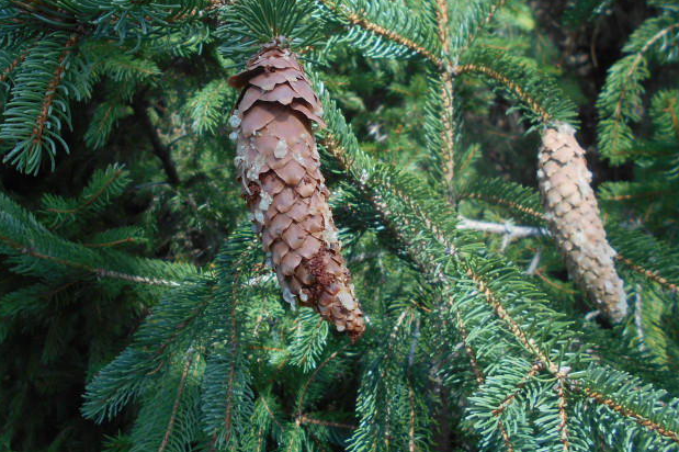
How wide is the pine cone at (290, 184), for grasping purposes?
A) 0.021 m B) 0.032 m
B
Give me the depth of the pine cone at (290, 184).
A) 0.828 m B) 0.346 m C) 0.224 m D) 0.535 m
C
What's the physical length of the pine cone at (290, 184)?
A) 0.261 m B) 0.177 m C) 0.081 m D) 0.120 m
D
